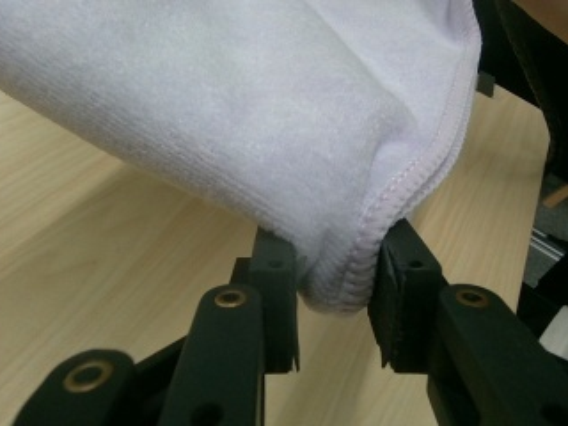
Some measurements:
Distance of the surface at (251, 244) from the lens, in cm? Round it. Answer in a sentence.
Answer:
The surface at (251, 244) is at a depth of 25cm.
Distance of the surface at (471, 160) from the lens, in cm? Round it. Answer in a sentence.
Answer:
The surface at (471, 160) is at a depth of 35cm.
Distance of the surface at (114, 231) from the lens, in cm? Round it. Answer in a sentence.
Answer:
The surface at (114, 231) is at a depth of 23cm.
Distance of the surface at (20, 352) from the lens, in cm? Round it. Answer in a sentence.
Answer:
The surface at (20, 352) is at a depth of 19cm.
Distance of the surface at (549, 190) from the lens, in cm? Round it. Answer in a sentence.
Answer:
The surface at (549, 190) is at a depth of 135cm.
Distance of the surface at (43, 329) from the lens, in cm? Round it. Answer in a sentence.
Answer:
The surface at (43, 329) is at a depth of 19cm.
